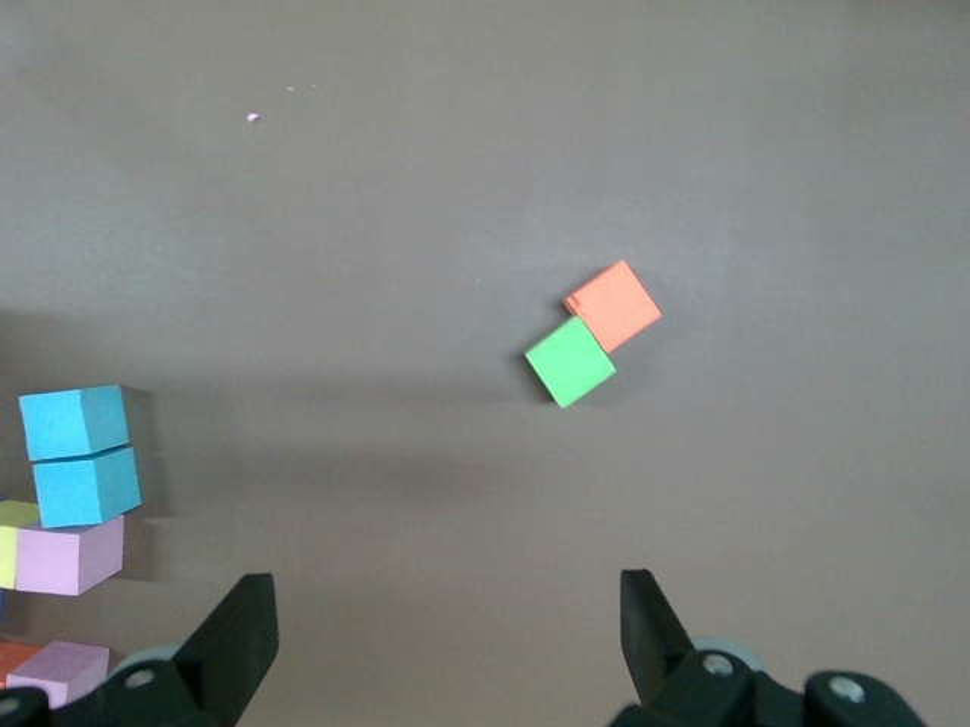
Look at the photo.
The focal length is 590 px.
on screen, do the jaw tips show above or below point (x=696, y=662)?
In the image, the jaw tips are above point (x=696, y=662).
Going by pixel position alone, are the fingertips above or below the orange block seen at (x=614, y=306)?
In the photo, the fingertips are below the orange block seen at (x=614, y=306).
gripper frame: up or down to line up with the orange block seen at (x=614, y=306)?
Shift up.
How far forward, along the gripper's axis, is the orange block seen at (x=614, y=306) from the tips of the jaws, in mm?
That'd be 357 millimetres.
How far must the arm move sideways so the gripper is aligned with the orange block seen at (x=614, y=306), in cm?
My estimate is 12.4 centimetres right.
